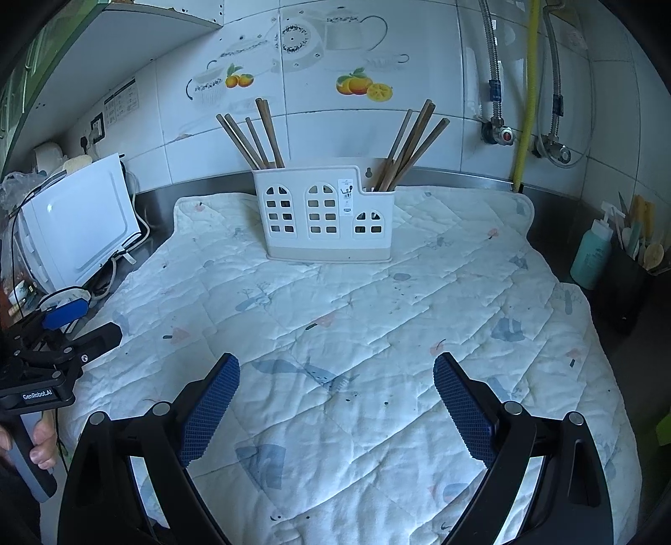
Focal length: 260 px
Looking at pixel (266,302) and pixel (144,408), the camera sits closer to pixel (144,408).
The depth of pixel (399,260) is 376 mm.
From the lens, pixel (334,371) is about 228 mm away.
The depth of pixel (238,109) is 406 mm.
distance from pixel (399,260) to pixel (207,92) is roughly 520 mm
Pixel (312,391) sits 211 mm from the camera.
